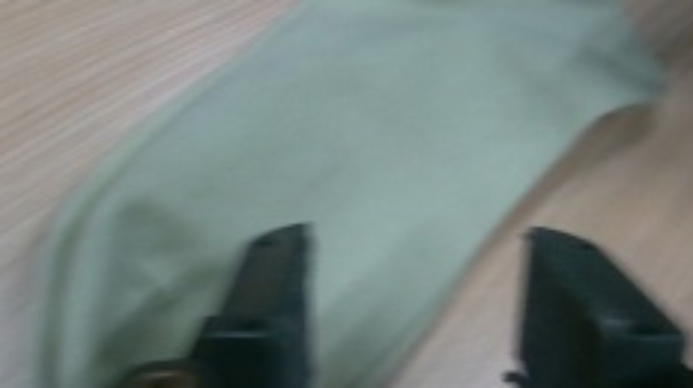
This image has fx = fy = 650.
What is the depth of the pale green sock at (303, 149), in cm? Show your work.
Real size: about 7.8 cm
Opposite edges: (226, 72), (447, 293)
Size in the image = sqrt((447 - 226)^2 + (293 - 72)^2) = 313 px
Distance = focal length * real size / size in the image = 650 * 7.8 / 313 = 16.2 cm
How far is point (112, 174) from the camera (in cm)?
14.1
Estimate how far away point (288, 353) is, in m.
0.079
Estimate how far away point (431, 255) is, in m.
0.157
